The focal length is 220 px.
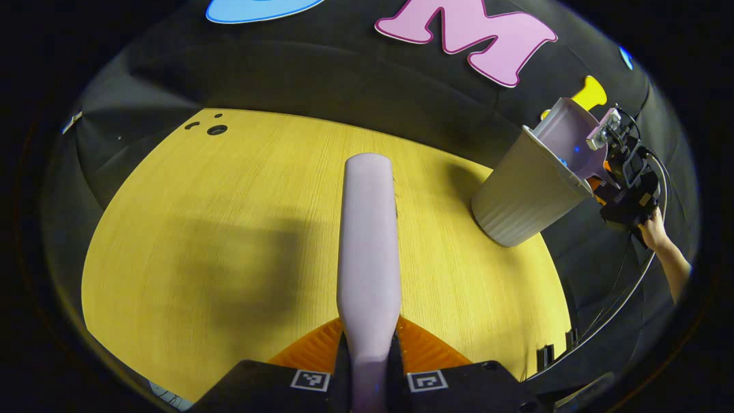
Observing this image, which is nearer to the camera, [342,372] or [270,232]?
[342,372]

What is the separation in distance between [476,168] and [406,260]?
499 millimetres

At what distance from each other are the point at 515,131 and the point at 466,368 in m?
0.69

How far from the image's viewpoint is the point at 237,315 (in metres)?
0.20

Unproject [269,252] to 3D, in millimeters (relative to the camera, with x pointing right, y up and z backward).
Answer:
(-135, -71, -273)

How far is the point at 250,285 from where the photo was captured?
0.23 meters

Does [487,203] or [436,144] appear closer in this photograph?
[487,203]

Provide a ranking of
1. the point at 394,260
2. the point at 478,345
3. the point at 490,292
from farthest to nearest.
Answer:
the point at 490,292 → the point at 478,345 → the point at 394,260

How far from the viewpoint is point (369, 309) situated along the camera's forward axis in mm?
96

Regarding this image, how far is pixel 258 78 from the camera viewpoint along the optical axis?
0.41m

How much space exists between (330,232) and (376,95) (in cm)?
39.5

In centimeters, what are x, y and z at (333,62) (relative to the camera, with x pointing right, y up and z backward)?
(-7.6, 37.0, -38.8)

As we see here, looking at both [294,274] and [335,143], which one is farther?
[335,143]

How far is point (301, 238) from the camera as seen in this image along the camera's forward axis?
30.5 centimetres

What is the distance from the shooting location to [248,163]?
0.37 metres

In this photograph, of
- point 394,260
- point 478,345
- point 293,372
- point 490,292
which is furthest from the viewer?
point 490,292

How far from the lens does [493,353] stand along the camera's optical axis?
0.24 metres

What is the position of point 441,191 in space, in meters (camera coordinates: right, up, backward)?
(0.174, 0.041, -0.491)

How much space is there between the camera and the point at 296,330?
0.21m

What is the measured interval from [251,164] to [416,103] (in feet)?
1.37

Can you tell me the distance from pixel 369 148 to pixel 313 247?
32.8 centimetres

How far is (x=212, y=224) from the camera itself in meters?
0.27

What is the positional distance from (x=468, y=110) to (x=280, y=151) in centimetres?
48.4
